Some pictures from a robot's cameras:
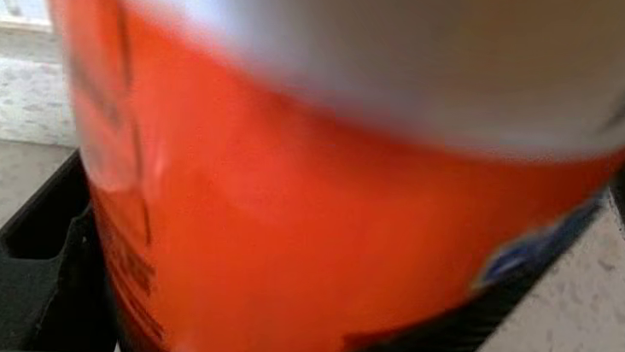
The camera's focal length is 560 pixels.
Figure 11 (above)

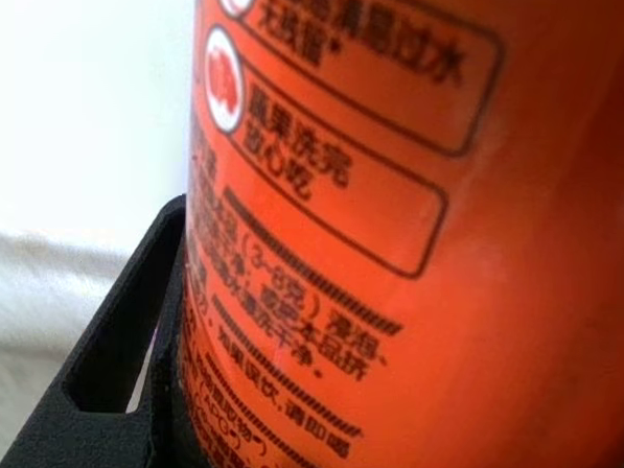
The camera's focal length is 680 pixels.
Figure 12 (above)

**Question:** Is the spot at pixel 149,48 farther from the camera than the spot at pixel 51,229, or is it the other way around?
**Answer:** spot at pixel 51,229

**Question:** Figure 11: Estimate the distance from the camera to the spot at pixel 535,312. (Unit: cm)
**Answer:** 18.3

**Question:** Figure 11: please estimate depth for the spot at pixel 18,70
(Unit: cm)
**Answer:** 17.3

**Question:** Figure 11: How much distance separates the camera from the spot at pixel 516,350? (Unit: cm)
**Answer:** 17.5

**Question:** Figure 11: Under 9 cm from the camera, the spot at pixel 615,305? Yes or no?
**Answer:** no

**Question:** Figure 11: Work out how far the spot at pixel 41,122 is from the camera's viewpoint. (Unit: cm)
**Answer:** 19.4

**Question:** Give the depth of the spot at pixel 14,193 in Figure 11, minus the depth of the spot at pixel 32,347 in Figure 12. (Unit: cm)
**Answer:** -5.9

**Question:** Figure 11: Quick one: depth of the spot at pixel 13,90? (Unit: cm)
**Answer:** 18.1

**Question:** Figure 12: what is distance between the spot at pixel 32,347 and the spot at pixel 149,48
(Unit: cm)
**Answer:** 13.5

